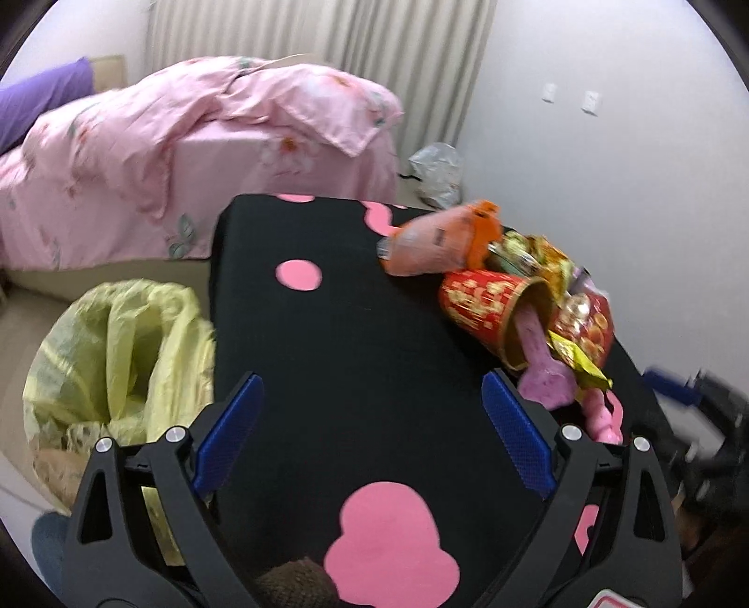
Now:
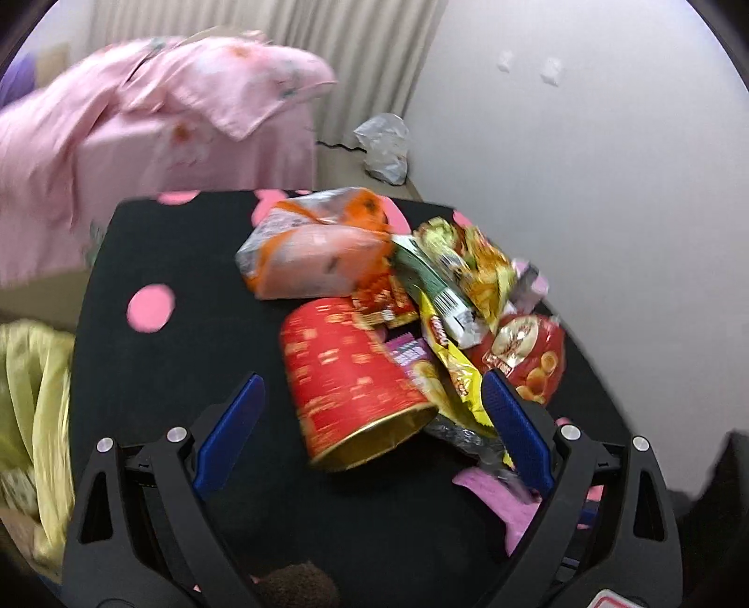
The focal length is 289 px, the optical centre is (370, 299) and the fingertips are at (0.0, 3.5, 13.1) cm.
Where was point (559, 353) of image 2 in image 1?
[607, 315]
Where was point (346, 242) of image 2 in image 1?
[465, 238]
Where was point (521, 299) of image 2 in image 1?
[576, 292]
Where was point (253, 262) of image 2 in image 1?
[388, 249]
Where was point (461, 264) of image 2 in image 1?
[534, 261]
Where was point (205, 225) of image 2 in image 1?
[330, 221]
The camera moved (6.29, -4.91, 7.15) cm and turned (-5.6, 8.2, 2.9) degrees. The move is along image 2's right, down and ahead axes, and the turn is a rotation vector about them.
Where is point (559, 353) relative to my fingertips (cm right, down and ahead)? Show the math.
In image 1: (607, 315)
Lens distortion: too large to triangulate
Depth by eye ~ 16.8 cm
Right of the camera ~ 13.2 cm
Down from the camera ~ 3.8 cm
Offset = (right, down, depth) - fingertips = (13.2, 3.8, 16.8) - (0.0, 3.5, 13.1) = (13.2, 0.3, 3.7) cm
Would the fingertips close on that exact spot? no
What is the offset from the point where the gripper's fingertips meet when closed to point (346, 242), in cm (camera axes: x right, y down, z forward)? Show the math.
In image 1: (465, 238)
Lens distortion: too large to triangulate
Depth by eye ~ 19.1 cm
Right of the camera = (x - centre x) * depth / focal length = (346 - 370) * 19.1 / 289 = -1.6 cm
Down from the camera = (y - centre y) * depth / focal length = (242 - 299) * 19.1 / 289 = -3.8 cm
Offset = (right, down, depth) - fingertips = (-1.6, -3.8, 19.1) - (0.0, 3.5, 13.1) = (-1.6, -7.3, 6.0) cm
Would the fingertips close on that exact spot? no
